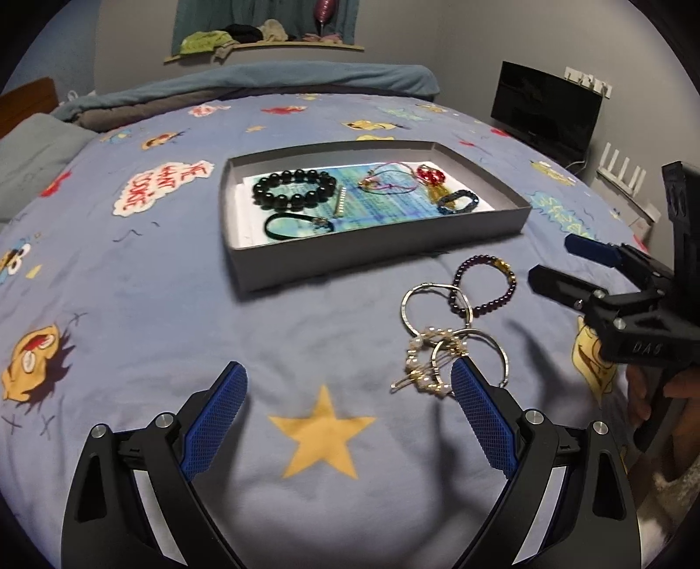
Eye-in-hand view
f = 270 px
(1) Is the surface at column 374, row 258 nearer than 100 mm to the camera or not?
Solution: No.
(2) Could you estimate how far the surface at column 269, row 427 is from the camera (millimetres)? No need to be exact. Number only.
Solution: 115
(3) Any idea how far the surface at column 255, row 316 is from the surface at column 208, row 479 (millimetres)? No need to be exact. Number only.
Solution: 102
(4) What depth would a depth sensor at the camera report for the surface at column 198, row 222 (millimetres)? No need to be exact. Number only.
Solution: 230
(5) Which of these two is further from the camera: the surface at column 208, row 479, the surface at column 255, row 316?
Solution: surface at column 255, row 316
